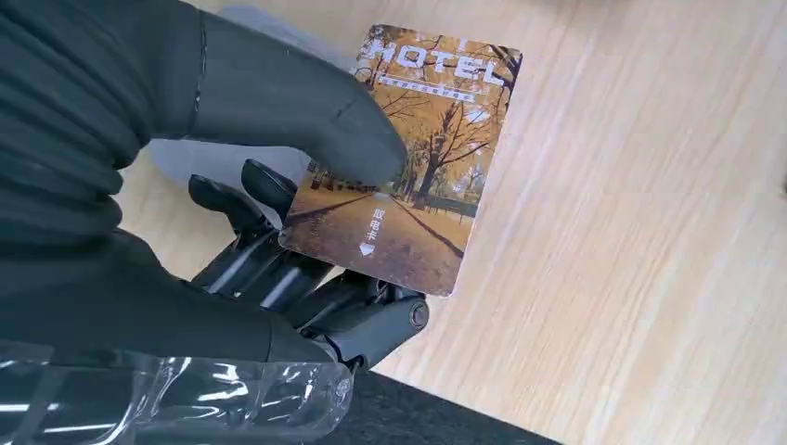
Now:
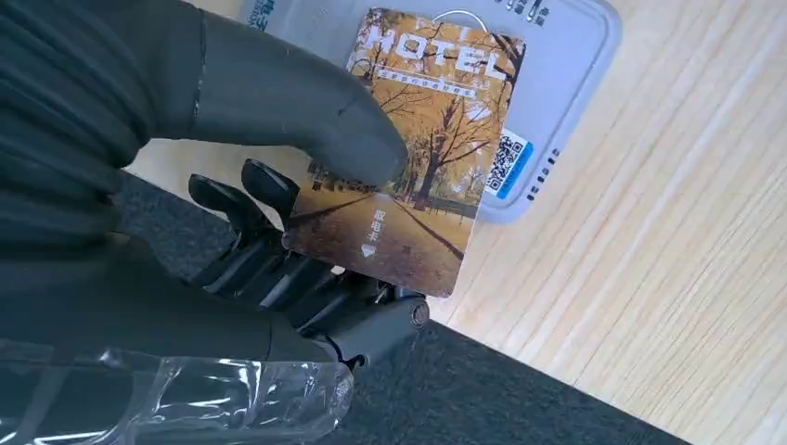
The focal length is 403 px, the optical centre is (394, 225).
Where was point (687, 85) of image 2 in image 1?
[506, 155]
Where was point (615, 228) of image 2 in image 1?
[472, 259]
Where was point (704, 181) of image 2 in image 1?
[528, 221]
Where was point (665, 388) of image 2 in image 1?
[525, 385]
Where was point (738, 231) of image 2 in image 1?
[555, 256]
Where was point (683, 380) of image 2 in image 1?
[537, 376]
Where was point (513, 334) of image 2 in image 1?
[405, 353]
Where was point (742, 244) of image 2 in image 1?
[559, 266]
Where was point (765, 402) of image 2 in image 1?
[593, 386]
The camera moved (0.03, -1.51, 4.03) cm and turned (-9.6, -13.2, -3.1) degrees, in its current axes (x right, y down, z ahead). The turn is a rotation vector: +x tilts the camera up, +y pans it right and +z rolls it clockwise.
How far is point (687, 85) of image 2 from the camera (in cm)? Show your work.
Match in image 1: (506, 155)
Lens distortion: small
Corrected for the turn = (506, 155) rotated by (9.6, 13.2, 3.1) degrees = (630, 81)
Shift in x = 630 - 687 = -57 px
Pixels from centre = 630 - 394 = 236 px
Depth = (focal length * move right - pixels from centre * move ahead) / shift = (403 * 0.03 - 236 * 4.03) / (-57) = (12.09 - 951.08) / (-57) = -938.99 / (-57) = 16.5 cm
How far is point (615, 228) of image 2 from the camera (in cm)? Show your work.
Match in image 1: (472, 259)
Lens distortion: small
Corrected for the turn = (472, 259) rotated by (9.6, 13.2, 3.1) degrees = (574, 198)
Shift in x = 574 - 615 = -41 px
Pixels from centre = 574 - 394 = 180 px
Depth = (focal length * move right - pixels from centre * move ahead) / shift = (403 * 0.03 - 180 * 4.03) / (-41) = (12.09 - 725.4) / (-41) = -713.31 / (-41) = 17.4 cm
